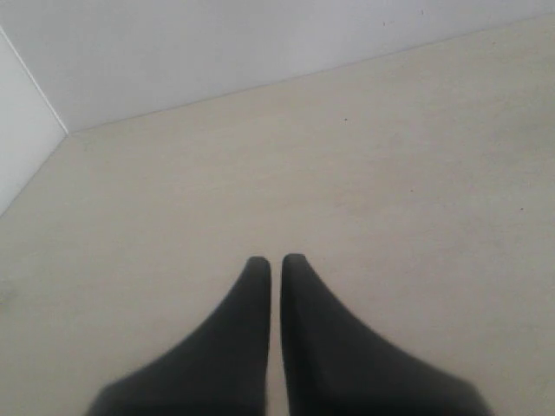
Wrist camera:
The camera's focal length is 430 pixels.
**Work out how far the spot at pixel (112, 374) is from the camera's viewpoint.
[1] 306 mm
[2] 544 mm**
1

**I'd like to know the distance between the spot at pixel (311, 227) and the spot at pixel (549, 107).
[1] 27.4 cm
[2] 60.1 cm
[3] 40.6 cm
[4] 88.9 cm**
1

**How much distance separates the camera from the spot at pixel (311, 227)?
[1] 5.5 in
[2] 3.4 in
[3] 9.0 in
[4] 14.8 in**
4

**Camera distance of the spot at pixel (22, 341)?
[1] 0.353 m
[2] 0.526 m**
1

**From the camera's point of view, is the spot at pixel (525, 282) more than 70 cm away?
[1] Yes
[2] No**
2

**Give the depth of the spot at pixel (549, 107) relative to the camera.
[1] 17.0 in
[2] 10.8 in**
1

